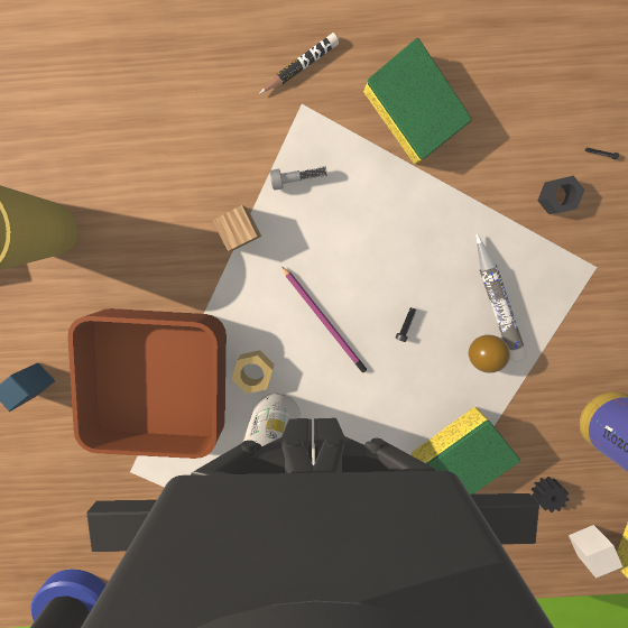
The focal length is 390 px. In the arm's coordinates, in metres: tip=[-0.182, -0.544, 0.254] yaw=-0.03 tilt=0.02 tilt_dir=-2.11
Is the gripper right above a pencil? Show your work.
Pencil: at (324, 320)
Where the gripper would land: (313, 312)
Gap right in the picture: about 0.011 m
Gap up in the picture: about -0.007 m
Picture right, in the arm's axes = (cos(yaw), sin(yaw)) = (cos(-0.03), sin(-0.03)) = (1.000, -0.030)
Picture up, in the arm's axes = (-sin(yaw), cos(yaw)) = (0.030, 1.000)
Move = gap right * picture right + gap up * picture up = 0.011 * (1.000, -0.030) + (-0.007) * (0.030, 1.000) = (0.011, -0.007) m
Goal = tip + move = (-0.182, -0.544) + (0.011, -0.007) = (-0.171, -0.551) m
Length of the move = sqrt(0.011^2 + (-0.007)^2) = 0.013 m
Lined up (within 0.02 m)? 0.013 < 0.02, so yes
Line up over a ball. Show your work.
Ball: at (489, 353)
Where the gripper would land: (313, 312)
Gap right in the picture: about 0.175 m
Gap up in the picture: about -0.037 m
Picture right, in the arm's axes = (cos(yaw), sin(yaw)) = (cos(-0.03), sin(-0.03)) = (1.000, -0.030)
Picture up, in the arm's axes = (-sin(yaw), cos(yaw)) = (0.030, 1.000)
Move = gap right * picture right + gap up * picture up = 0.175 * (1.000, -0.030) + (-0.037) * (0.030, 1.000) = (0.174, -0.042) m
Goal = tip + move = (-0.182, -0.544) + (0.174, -0.042) = (-0.008, -0.586) m
Length of the move = sqrt(0.174^2 + (-0.042)^2) = 0.179 m
Lined up to begin with (within 0.02 m)? 0.179 >= 0.02, so no
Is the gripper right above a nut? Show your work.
Nut: at (246, 379)
Where the gripper would land: (313, 312)
Gap right in the picture: about -0.074 m
Gap up in the picture: about -0.071 m
Picture right, in the arm's axes = (cos(yaw), sin(yaw)) = (cos(-0.03), sin(-0.03)) = (1.000, -0.030)
Picture up, in the arm's axes = (-sin(yaw), cos(yaw)) = (0.030, 1.000)
Move = gap right * picture right + gap up * picture up = -0.074 * (1.000, -0.030) + (-0.071) * (0.030, 1.000) = (-0.076, -0.069) m
Goal = tip + move = (-0.182, -0.544) + (-0.076, -0.069) = (-0.258, -0.613) m
Length of the move = sqrt((-0.076)^2 + (-0.069)^2) = 0.103 m
Lined up (within 0.02 m)? 0.103 >= 0.02, so no
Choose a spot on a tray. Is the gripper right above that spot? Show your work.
Tray: at (148, 382)
Where the gripper would land: (313, 312)
Gap right in the picture: about -0.183 m
Gap up in the picture: about -0.076 m
Picture right, in the arm's axes = (cos(yaw), sin(yaw)) = (cos(-0.03), sin(-0.03)) = (1.000, -0.030)
Picture up, in the arm's axes = (-sin(yaw), cos(yaw)) = (0.030, 1.000)
Move = gap right * picture right + gap up * picture up = -0.183 * (1.000, -0.030) + (-0.076) * (0.030, 1.000) = (-0.185, -0.071) m
Goal = tip + move = (-0.182, -0.544) + (-0.185, -0.071) = (-0.367, -0.615) m
Length of the move = sqrt((-0.185)^2 + (-0.071)^2) = 0.198 m
Lined up (within 0.02 m)? 0.198 >= 0.02, so no
